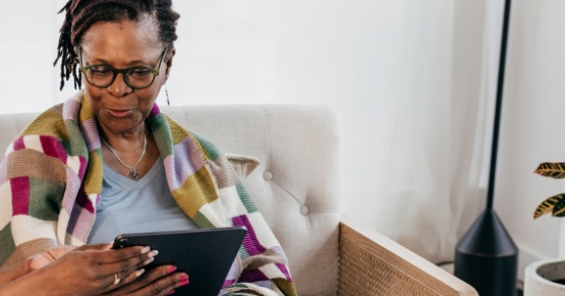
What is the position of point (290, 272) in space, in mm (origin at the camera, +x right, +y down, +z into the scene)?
(16, 248, 2295)

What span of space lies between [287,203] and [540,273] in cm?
60

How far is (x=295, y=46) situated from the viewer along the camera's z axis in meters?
3.57

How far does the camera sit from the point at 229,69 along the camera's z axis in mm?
3516

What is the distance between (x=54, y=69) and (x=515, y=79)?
1.52m

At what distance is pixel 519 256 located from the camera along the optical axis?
3.88 metres

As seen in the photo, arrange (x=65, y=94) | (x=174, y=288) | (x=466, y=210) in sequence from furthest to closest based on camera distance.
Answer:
(x=466, y=210) > (x=65, y=94) > (x=174, y=288)

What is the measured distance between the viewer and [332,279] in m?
2.36

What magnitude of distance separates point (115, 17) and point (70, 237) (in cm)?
39

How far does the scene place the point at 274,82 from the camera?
3575 millimetres

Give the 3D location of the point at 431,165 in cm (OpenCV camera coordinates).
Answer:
(49, 6, 381)

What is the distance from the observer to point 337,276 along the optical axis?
236cm

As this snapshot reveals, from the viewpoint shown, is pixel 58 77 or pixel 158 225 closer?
pixel 158 225

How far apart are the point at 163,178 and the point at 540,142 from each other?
6.45 feet

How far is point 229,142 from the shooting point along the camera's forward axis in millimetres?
2297

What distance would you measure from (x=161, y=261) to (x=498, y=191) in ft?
8.20

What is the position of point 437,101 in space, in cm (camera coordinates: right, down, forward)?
(50, -15, 377)

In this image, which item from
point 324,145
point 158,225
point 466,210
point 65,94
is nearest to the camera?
point 158,225

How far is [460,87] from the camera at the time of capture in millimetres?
3756

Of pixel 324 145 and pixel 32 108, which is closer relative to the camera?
pixel 324 145

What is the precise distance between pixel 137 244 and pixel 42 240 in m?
0.34

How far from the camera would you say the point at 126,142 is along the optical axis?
205 cm
